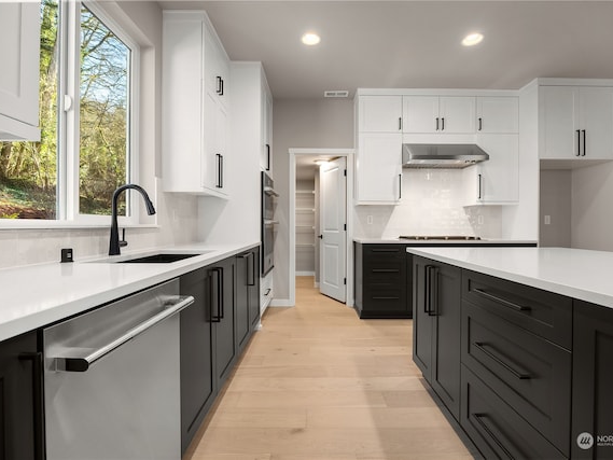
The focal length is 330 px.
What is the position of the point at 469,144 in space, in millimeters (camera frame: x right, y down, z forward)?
(2017, -1052, 4032)

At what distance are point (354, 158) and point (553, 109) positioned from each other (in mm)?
2365

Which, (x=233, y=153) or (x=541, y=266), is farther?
(x=233, y=153)

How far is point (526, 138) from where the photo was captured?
3957 mm

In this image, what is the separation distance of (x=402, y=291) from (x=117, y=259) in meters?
3.01

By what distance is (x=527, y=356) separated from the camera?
42.6 inches

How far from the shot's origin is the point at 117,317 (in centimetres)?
89

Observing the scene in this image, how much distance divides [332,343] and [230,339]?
3.85 ft

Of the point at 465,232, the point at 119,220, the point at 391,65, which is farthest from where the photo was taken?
the point at 465,232

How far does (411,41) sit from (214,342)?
3.09m

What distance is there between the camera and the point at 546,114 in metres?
3.80

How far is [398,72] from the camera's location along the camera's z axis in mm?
3697

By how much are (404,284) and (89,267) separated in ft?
10.7

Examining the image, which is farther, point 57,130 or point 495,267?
point 57,130

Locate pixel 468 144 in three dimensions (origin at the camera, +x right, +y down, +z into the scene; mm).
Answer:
(2005, -1053, 4036)

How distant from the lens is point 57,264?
1.47 meters

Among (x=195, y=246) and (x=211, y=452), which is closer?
(x=211, y=452)

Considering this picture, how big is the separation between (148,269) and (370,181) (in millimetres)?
3269

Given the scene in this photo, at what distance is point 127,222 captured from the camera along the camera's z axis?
2.27 metres

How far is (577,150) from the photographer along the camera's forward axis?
3816 millimetres

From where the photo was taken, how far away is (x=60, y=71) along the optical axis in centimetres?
172

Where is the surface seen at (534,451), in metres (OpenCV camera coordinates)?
(0.72, 0.70, 1.03)

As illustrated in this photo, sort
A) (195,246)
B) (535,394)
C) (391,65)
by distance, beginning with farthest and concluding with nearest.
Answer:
(391,65)
(195,246)
(535,394)
